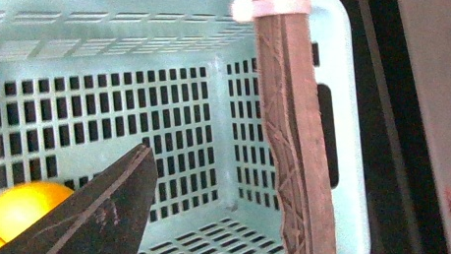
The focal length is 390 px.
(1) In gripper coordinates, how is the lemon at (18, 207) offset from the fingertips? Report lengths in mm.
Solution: Left: 228 millimetres, down: 193 millimetres and forward: 152 millimetres.
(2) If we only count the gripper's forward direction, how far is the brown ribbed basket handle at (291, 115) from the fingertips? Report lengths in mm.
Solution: 68 millimetres.
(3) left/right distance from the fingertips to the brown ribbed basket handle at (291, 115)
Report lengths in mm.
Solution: Left: 2 millimetres.
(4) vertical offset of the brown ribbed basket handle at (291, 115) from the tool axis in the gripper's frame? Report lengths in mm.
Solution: Down: 36 millimetres.
